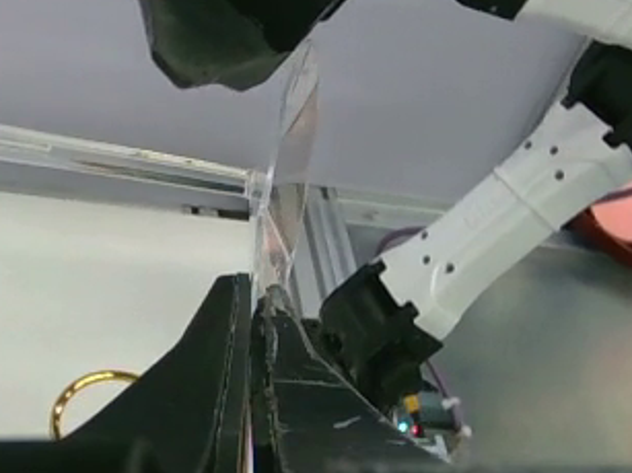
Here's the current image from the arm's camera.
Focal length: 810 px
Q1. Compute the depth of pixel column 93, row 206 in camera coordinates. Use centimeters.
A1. 82.2 cm

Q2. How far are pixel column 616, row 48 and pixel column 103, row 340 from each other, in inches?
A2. 18.4 in

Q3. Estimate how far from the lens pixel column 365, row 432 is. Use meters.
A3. 0.082 m

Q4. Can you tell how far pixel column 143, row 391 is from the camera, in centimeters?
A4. 9.3 cm

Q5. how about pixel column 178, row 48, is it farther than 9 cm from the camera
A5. yes

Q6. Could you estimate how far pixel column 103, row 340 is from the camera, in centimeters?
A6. 70.1 cm

